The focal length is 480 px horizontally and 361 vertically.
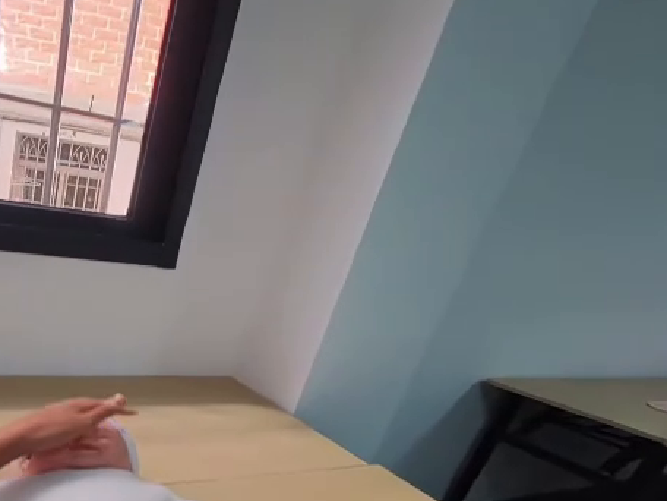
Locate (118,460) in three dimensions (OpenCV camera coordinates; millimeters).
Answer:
(-182, 250, 367)

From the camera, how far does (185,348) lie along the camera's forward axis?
85.7cm

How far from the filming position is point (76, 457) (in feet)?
1.092

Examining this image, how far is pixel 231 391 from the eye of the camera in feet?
2.816

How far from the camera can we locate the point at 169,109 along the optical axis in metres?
0.817

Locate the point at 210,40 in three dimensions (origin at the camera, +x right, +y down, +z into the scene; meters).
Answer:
(-0.195, -0.416, 0.827)

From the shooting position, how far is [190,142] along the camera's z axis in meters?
0.839

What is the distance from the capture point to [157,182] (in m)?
0.817

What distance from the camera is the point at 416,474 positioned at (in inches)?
53.01

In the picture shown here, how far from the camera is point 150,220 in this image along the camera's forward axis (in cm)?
80.7

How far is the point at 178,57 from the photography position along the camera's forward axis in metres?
0.806
